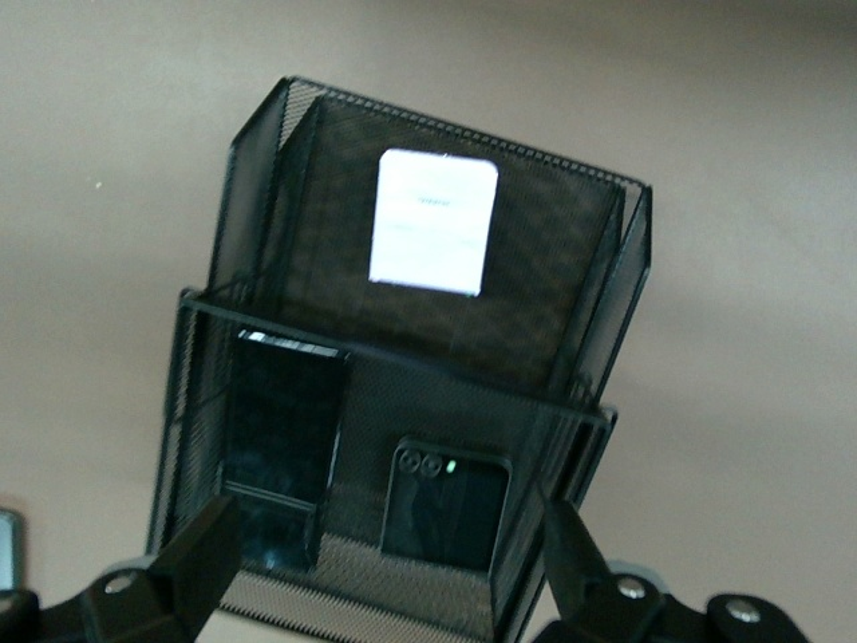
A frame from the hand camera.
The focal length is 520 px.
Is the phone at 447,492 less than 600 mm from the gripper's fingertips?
yep
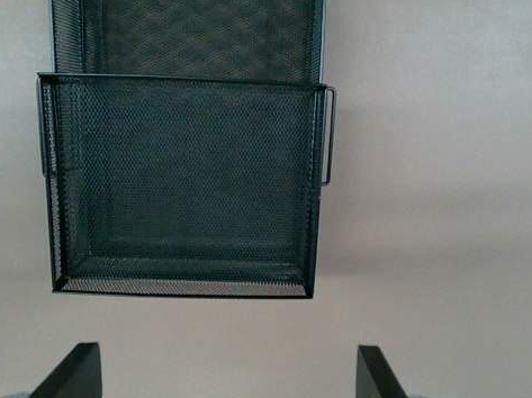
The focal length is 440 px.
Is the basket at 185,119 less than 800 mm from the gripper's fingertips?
yep
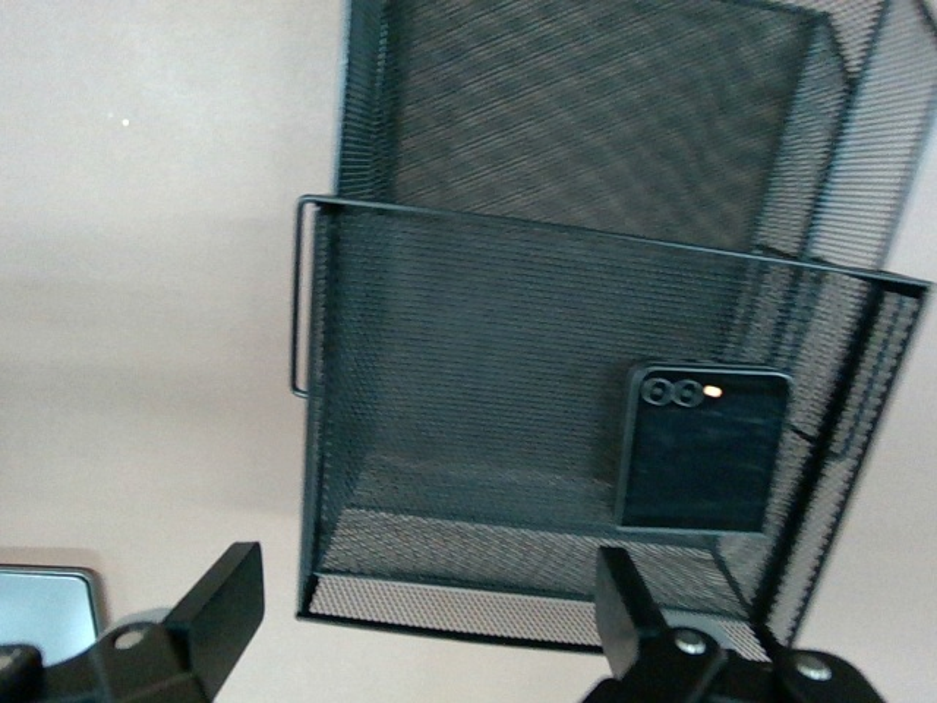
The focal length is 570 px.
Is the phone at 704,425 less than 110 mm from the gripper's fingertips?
nope
